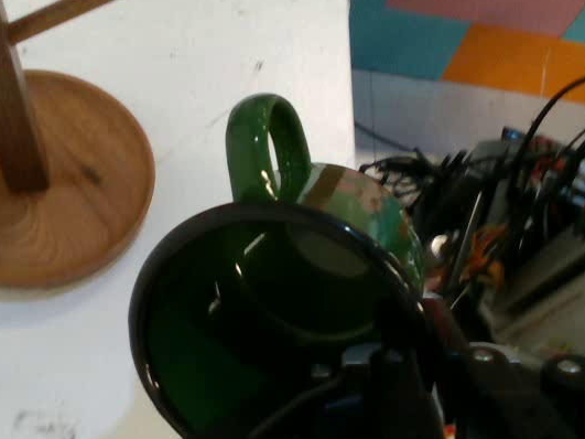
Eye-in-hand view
Query: Ranking the surface at (205, 93) and the surface at (22, 190) by distance from the camera, which comes out farther?
Result: The surface at (205, 93).
Query: Depth order question: does the surface at (315, 324) come after the surface at (339, 141) going away from the camera?
Result: No.
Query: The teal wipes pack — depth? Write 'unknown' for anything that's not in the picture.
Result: unknown
Query: Depth estimate for the mug tree, please. Write 'unknown' for anything that's not in the picture.
Result: 14.3 inches.
